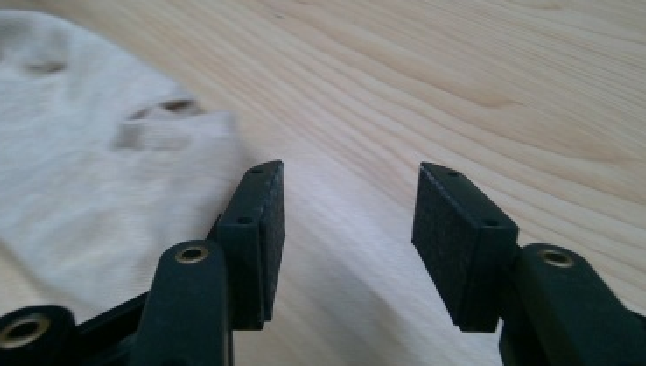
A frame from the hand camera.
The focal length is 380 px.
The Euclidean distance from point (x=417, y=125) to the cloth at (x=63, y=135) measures 15.0 cm.
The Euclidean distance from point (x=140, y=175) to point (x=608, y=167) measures 18.5 cm.
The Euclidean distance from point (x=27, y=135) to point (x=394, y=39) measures 18.2 cm.
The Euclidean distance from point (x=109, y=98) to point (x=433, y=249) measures 14.2 cm.
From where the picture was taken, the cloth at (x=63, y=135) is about 15.4 cm away.
